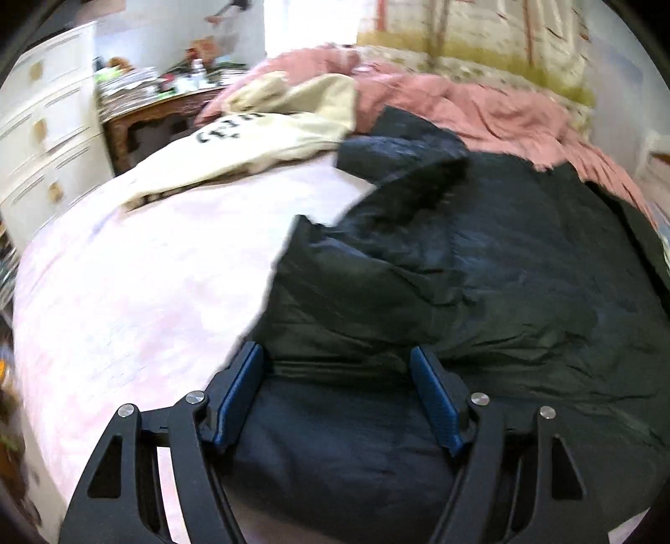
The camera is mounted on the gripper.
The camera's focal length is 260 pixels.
From the camera, how far is the pink blanket at (460, 100)? A rough figure will do.
Roughly 506 mm.

Depth to the pale pink sheet at (125, 293), please. A rough figure will do.
Roughly 170 mm.

Work out how far the spot at pixel (287, 332) is from the camera's viewpoint. A rough figure will do.
Roughly 116 mm.

Which of the large dark jacket at (460, 268) and the cream sweatshirt at (268, 129) is at the front, depth-wise?
The large dark jacket.

Identify the one closer to the camera: the spot at pixel (516, 256) or the spot at pixel (389, 387).
The spot at pixel (389, 387).

With the spot at pixel (429, 391) as zero, what's the depth of the spot at pixel (542, 242)? A rough figure will do.
Roughly 113 mm.

Say the depth of the spot at pixel (140, 149). A rough figure will do.
Roughly 1014 mm.

From this vantage point, how far off is the spot at pixel (292, 200)? A rough figure will do.
Roughly 287 mm.

